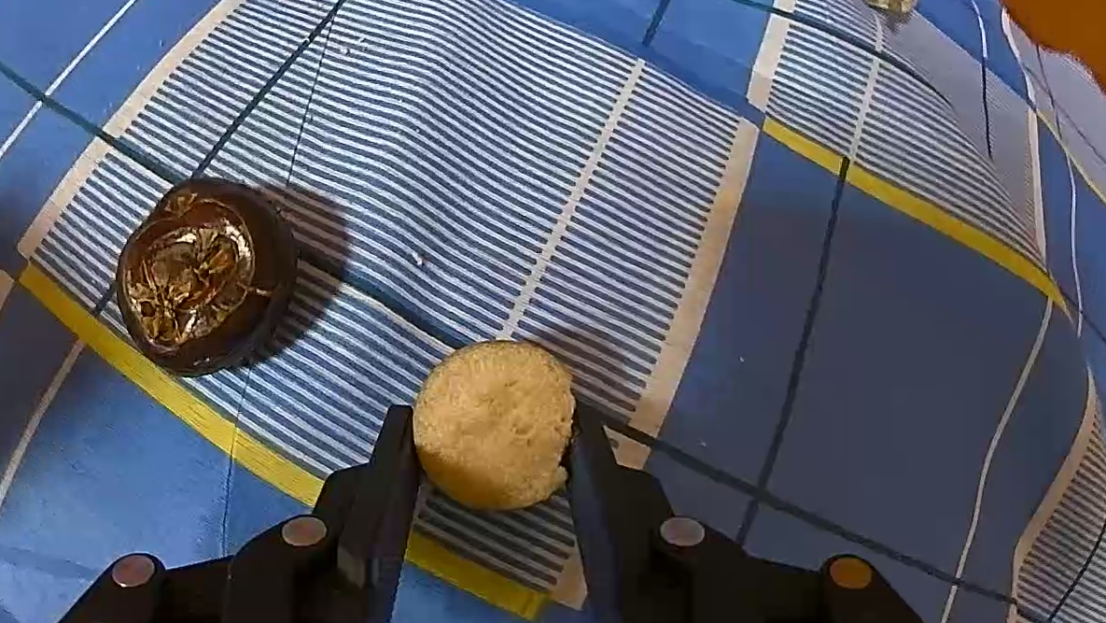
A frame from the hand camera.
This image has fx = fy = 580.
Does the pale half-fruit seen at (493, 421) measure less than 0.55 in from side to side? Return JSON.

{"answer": false}

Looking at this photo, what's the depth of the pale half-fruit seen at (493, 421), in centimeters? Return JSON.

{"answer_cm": 10.4}

